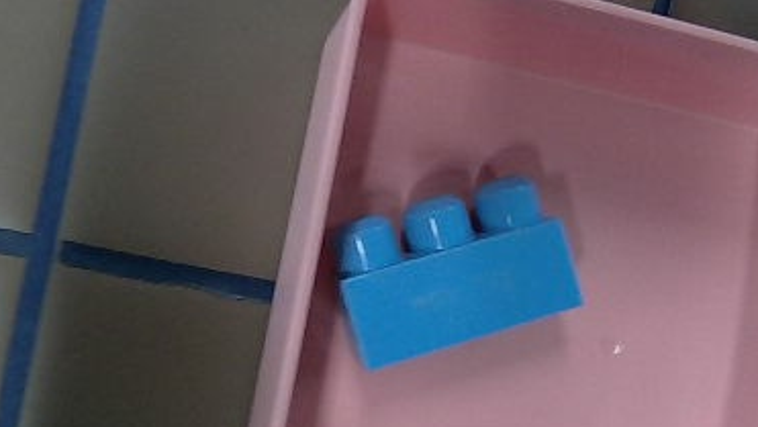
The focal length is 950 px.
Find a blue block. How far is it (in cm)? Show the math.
Location: (462, 287)
Edges: (344, 301), (565, 235)
Size in the image = sqrt((565 - 344)^2 + (301 - 235)^2) = 231 px
Actual size ≈ 9.4 cm
Distance from the camera = focal length * actual size / size in the image = 950 * 9.4 / 231 = 38.7 cm
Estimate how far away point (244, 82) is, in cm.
40.2
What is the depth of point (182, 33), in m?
0.398
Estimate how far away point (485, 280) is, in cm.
37.8
